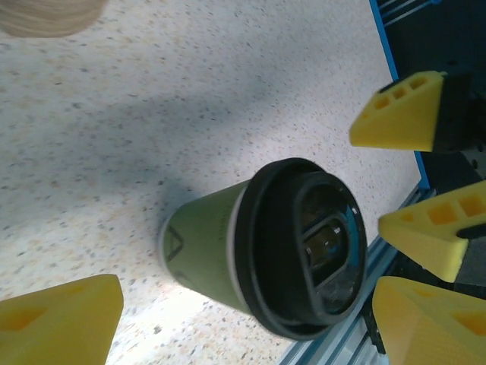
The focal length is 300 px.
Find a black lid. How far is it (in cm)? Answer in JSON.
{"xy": [301, 237], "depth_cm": 11.5}
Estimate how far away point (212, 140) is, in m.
0.257
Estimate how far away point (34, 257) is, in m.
0.161
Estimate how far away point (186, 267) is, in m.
0.167
